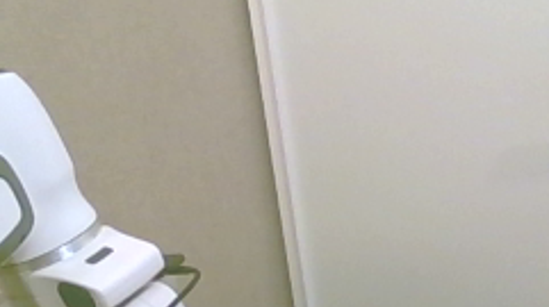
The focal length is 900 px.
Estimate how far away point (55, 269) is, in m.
0.64
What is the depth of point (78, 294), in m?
0.63
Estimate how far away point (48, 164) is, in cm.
63.1
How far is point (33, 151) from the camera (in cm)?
62.2
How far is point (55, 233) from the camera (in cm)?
63.8
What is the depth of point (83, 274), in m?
0.63
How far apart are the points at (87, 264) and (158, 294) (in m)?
0.05
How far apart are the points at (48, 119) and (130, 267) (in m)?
0.12
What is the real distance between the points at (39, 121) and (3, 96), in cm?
3.0
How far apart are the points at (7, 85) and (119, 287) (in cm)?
15.9
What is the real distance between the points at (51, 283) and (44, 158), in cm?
8.8
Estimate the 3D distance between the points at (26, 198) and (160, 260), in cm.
10.4
